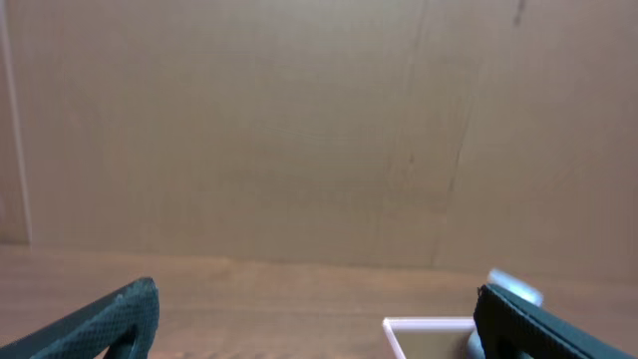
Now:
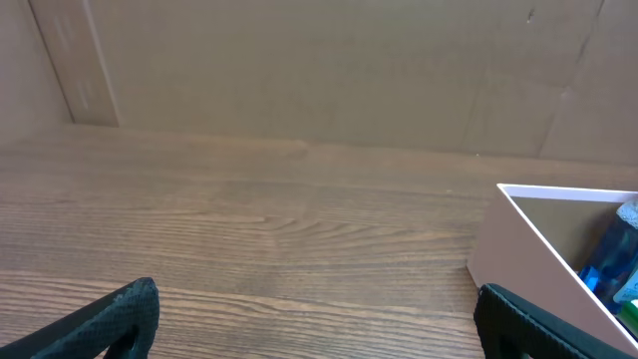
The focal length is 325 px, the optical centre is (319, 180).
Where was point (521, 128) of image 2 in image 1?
[416, 245]
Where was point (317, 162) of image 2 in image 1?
[240, 282]
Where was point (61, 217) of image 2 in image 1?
out of view
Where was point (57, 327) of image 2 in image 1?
on the gripper
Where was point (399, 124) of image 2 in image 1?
[316, 243]
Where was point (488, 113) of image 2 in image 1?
[389, 233]
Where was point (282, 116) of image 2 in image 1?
[208, 235]
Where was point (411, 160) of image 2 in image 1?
[326, 276]
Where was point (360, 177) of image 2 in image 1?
[279, 298]
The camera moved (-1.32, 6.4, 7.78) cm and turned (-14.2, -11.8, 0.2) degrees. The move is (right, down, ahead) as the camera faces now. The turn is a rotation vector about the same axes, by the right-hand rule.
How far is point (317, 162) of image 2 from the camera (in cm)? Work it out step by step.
Match in image 1: (240, 282)
Lens distortion: small
Without the rotation = (240, 282) rotated by (14.2, 11.8, -0.2) degrees = (311, 197)
Disparity in y = 197 - 162 = 35 px
Pixels from centre = 197 - 180 = 17 px
Depth = (focal length * move down - pixels from centre * move ahead) / disparity = (325 * 6.4 - 17 * 7.78) / 35 = (2080 - 132.26) / 35 = 1947.74 / 35 = 55.6 cm
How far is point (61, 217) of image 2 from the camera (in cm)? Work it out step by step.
Match in image 1: out of view, so can't triangulate
Depth by eye ≈ 38.5 cm
